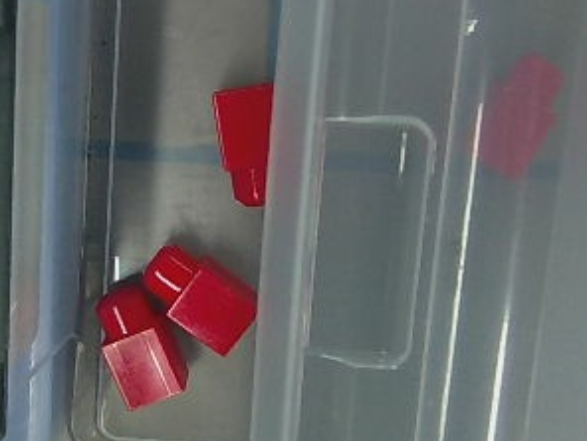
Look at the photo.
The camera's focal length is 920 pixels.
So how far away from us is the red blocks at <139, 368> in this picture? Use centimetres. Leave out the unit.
44.4
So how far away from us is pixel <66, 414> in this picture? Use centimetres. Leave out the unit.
48.2
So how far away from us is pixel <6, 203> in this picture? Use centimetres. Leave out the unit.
30.1
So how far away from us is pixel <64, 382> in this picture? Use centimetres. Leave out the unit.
47.3
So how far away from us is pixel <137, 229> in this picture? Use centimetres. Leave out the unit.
46.7
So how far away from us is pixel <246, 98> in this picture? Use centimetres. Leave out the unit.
42.7
